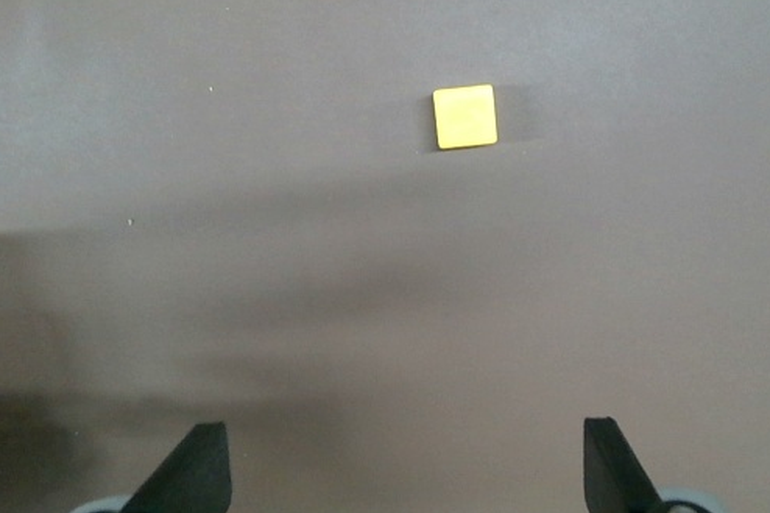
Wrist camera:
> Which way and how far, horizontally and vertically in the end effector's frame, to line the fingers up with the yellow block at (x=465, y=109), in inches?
1.2 inches to the right and 4.1 inches up
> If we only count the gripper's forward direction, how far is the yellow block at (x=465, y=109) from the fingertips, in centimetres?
36.6 centimetres
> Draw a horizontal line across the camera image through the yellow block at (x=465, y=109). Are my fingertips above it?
no
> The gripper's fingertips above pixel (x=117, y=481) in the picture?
yes
